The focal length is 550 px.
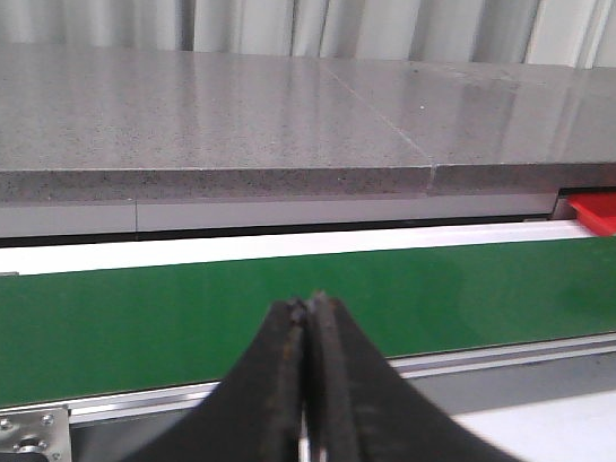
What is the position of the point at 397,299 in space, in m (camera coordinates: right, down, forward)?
(0.078, 0.060, 0.491)

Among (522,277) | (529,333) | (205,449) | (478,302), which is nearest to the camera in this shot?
(205,449)

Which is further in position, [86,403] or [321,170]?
[321,170]

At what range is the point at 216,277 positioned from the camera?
49.9 cm

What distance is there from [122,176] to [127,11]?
0.707 m

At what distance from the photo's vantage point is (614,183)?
31.57 inches

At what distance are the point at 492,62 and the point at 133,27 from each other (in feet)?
2.867

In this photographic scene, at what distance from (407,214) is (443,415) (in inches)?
27.42

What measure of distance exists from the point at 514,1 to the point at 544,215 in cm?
77.3

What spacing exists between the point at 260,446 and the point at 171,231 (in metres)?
0.641

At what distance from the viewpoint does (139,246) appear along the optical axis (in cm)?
65.8

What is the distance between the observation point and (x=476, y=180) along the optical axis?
744 mm

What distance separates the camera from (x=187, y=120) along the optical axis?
2.593ft

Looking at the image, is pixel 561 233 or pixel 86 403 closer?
pixel 86 403

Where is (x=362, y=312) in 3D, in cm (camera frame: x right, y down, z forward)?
(4.6, 6.9, 47.3)

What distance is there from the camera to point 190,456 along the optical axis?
64mm

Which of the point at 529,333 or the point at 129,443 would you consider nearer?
the point at 129,443

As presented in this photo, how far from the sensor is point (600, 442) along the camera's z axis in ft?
1.526

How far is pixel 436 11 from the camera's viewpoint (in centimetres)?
133.8

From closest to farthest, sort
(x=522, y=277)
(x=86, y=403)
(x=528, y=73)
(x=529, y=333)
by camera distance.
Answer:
(x=86, y=403) → (x=529, y=333) → (x=522, y=277) → (x=528, y=73)

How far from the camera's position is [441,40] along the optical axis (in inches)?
54.13

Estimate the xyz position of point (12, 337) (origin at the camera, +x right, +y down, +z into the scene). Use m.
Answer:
(-0.215, 0.077, 0.410)

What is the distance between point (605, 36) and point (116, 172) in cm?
133.4
